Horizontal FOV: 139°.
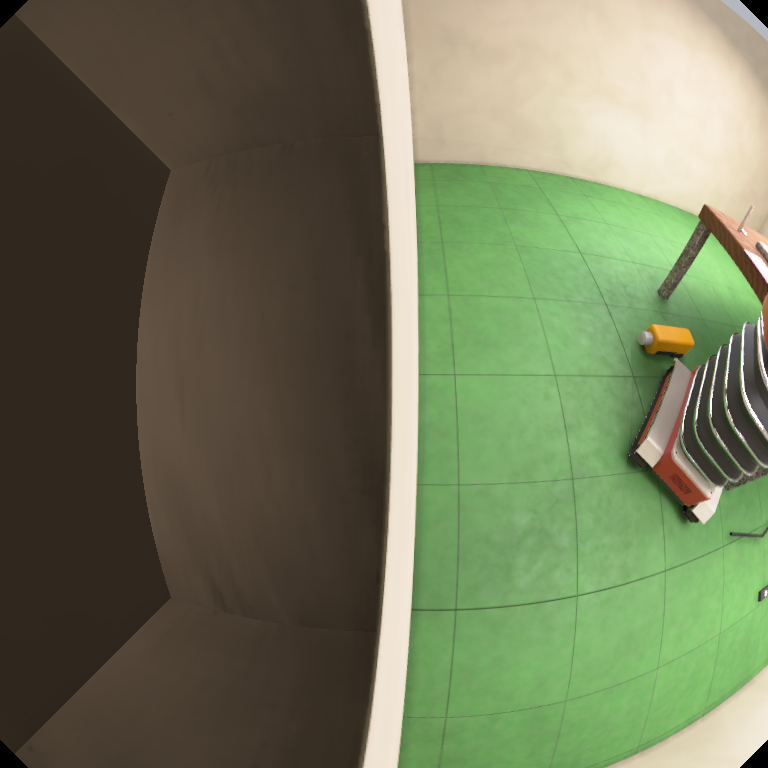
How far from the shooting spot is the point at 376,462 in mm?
616

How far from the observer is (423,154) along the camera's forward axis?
2246 millimetres

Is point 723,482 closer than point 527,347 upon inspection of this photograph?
Yes

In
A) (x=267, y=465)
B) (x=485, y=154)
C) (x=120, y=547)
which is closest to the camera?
(x=120, y=547)

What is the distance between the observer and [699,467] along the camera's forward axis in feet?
2.283

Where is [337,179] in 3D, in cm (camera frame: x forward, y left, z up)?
(28.5, 5.0, 21.8)

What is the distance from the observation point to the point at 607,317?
134.6 centimetres

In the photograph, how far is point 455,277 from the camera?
5.063 feet

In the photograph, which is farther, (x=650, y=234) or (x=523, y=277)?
(x=650, y=234)

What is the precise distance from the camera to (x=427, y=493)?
1054 mm

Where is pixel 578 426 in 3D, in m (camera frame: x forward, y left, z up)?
(1.102, -0.787, -0.172)

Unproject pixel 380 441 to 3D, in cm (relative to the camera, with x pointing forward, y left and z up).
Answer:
(68.1, 0.8, -12.5)

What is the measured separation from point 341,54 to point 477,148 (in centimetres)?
264.0

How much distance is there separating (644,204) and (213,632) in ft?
12.165

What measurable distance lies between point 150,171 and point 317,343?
19.2cm

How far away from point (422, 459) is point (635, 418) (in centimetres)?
97.8

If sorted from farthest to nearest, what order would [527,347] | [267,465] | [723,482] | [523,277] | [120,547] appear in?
1. [523,277]
2. [527,347]
3. [723,482]
4. [267,465]
5. [120,547]

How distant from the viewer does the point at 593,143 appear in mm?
1794

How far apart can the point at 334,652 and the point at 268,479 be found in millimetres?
264

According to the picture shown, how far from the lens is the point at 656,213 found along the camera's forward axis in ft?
6.214

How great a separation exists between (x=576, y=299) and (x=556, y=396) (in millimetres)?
632

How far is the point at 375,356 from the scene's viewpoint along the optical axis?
596mm

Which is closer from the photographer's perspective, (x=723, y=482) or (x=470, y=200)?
(x=723, y=482)
